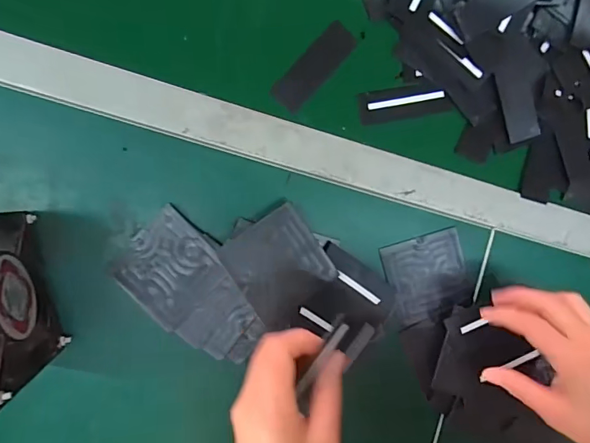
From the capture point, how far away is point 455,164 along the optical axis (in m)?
0.431

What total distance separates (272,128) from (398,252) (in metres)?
0.165

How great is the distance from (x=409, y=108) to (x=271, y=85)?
13.5 centimetres

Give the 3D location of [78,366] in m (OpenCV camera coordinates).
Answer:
(-0.187, 0.126, 0.379)

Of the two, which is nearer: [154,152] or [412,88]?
[154,152]

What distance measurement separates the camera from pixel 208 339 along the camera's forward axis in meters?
0.381

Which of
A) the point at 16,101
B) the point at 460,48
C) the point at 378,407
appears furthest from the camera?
the point at 378,407

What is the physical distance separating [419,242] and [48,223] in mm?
328

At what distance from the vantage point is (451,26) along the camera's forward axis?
406mm

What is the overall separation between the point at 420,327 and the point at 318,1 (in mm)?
323

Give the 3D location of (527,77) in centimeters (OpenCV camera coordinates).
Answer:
(22.0, -13.7, 41.5)

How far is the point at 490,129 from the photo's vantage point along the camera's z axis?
427 mm

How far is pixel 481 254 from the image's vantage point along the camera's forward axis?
434 millimetres

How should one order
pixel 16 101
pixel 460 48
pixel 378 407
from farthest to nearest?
pixel 378 407 > pixel 460 48 > pixel 16 101

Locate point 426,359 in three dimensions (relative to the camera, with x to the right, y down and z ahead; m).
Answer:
(0.128, 0.134, 0.426)

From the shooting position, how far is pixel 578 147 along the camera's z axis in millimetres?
442

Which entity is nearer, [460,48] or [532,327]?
[532,327]

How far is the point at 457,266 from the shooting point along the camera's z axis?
42.8 centimetres

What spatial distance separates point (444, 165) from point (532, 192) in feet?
0.309

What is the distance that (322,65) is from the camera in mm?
406

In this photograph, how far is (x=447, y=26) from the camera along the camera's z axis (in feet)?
1.334

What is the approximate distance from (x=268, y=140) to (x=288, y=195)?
0.053 m

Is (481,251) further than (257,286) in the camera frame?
Yes
